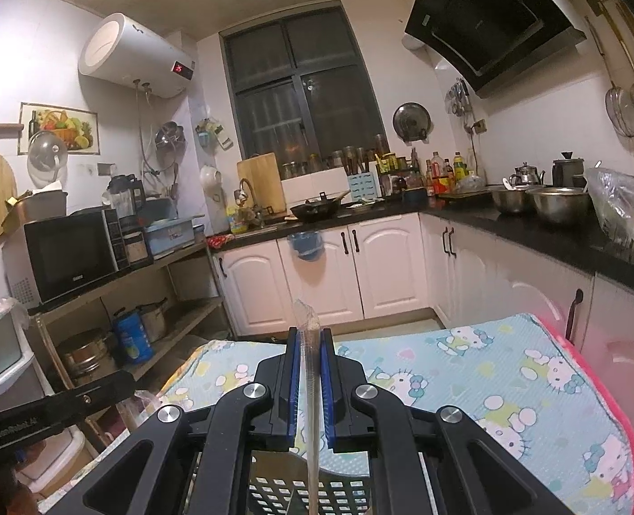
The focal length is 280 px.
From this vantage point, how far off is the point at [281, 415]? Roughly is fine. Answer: 7 centimetres
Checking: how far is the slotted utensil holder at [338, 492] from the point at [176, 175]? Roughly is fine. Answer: 207 centimetres
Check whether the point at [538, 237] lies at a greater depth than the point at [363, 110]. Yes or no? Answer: no
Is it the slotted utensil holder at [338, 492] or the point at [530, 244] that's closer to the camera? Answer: the slotted utensil holder at [338, 492]
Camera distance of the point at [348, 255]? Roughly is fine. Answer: 155 centimetres
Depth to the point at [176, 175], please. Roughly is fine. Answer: 176 centimetres
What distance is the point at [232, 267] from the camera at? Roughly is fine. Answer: 163 centimetres
